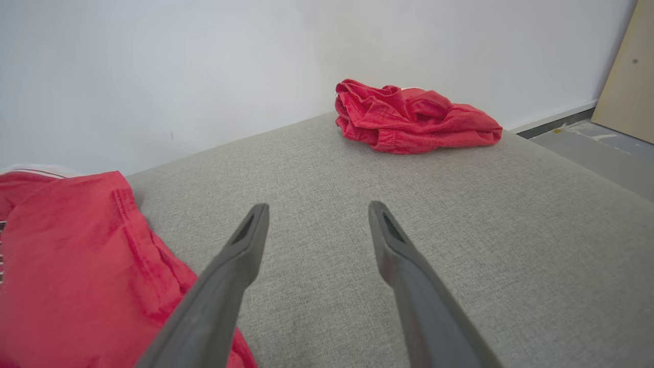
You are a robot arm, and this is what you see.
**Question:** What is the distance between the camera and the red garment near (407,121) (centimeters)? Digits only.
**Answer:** 26.2

